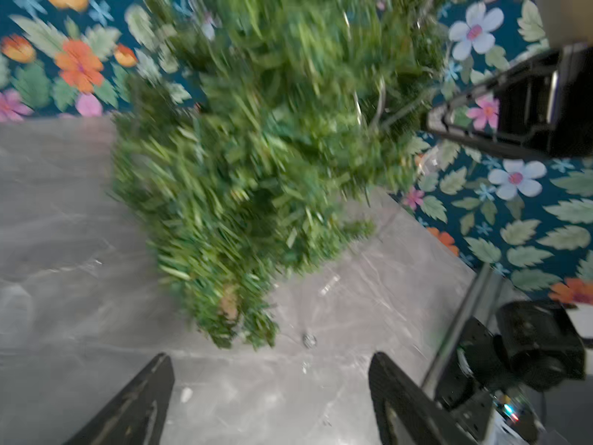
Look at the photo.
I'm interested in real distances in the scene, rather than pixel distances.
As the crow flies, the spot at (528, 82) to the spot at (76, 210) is 506 mm.
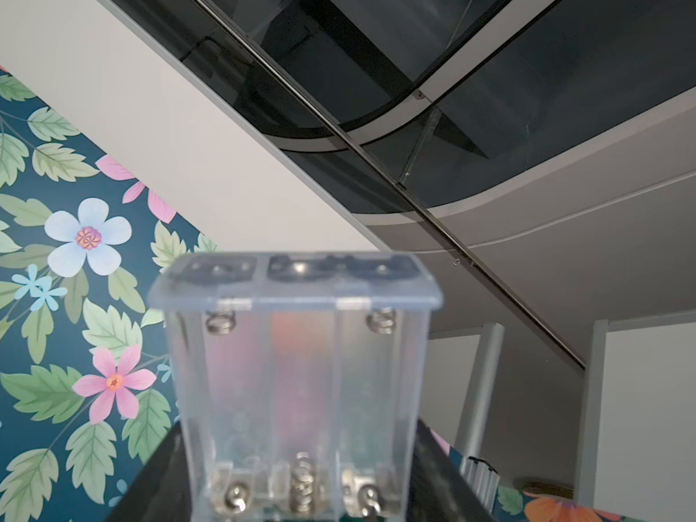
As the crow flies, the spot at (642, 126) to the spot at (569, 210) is 389 mm.
